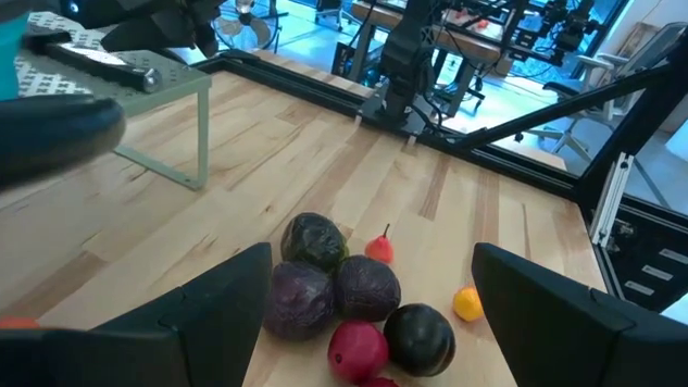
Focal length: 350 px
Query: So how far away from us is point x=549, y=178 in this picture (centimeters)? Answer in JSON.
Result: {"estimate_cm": 63.1}
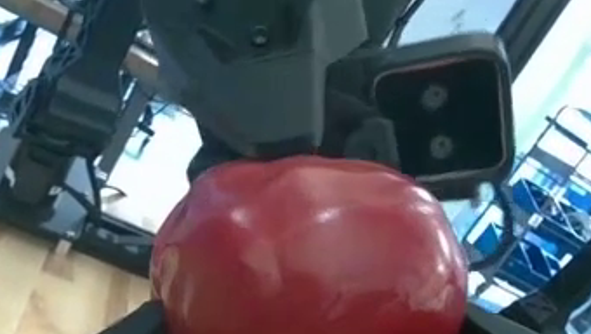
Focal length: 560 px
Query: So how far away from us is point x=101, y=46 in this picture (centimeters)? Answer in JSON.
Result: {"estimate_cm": 49.8}
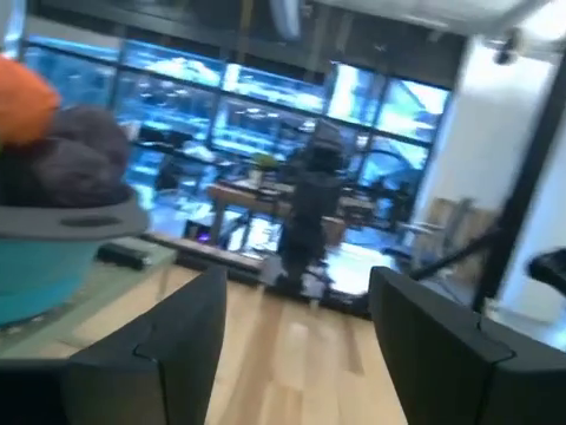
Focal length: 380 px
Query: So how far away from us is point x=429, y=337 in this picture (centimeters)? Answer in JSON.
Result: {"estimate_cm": 7.5}
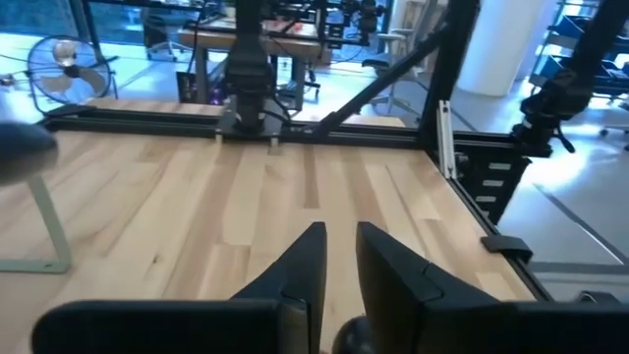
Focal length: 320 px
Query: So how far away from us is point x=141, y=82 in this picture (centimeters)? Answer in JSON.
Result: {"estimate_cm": 353.5}
